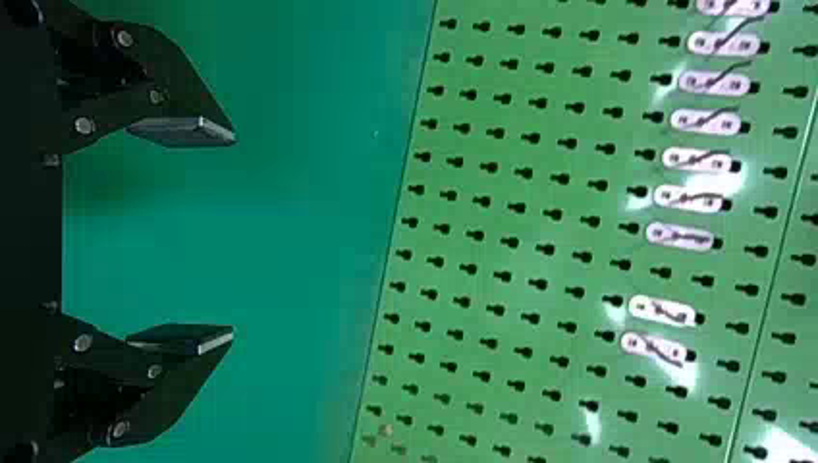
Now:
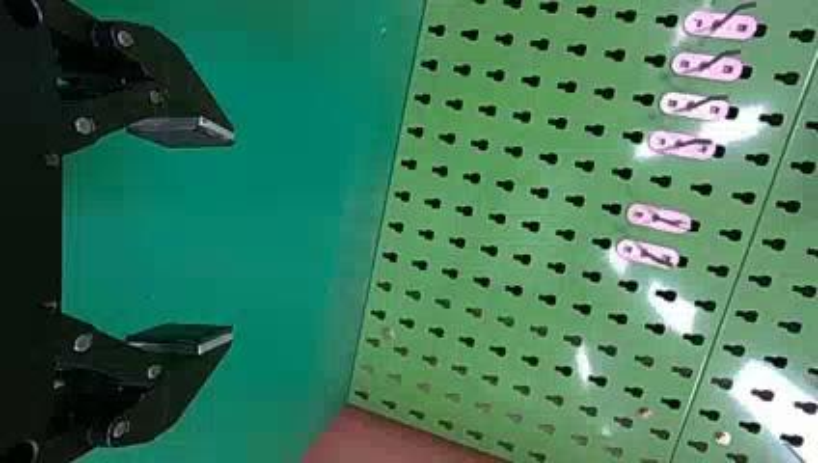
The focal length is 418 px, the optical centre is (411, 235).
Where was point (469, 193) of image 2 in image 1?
[473, 251]
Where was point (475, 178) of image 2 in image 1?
[478, 235]
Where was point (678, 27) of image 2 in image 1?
[673, 85]
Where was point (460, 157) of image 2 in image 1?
[461, 214]
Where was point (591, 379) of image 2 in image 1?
out of view
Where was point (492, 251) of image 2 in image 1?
[499, 309]
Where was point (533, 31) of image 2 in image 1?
[531, 91]
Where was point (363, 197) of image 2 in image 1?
[365, 260]
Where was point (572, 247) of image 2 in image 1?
[580, 304]
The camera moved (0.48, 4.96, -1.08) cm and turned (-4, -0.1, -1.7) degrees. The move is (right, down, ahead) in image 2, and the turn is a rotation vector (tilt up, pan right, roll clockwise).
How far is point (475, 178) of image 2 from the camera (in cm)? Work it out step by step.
In image 1: (478, 235)
Lens distortion: small
Corrected for the turn = (478, 235) rotated by (4, 0.1, 1.7) degrees = (479, 208)
Parallax in y = 208 - 178 = 30 px
Pixels from centre = 208 - 235 = -27 px
Depth = (focal length * move down - pixels from centre * move ahead) / parallax = (418 * 4.96 - (-27) * (-1.08)) / 30 = (2073.28 - 29.16) / 30 = 2044.12 / 30 = 68.1 cm
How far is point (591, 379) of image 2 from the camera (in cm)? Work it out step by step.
In image 1: out of view, so can't triangulate
Depth by eye: about 67.2 cm
